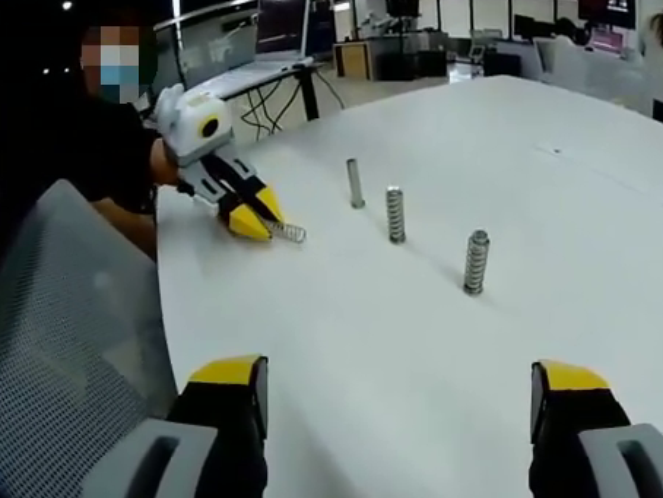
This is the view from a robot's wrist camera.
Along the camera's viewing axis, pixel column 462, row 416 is 0.161 m out.
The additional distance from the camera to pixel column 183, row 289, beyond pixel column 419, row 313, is 0.081 m.
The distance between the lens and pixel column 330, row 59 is 5.007 m.
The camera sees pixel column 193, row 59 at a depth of 4.856 m.
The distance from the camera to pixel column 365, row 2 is 4.762 m.
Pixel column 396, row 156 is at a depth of 0.449 m.
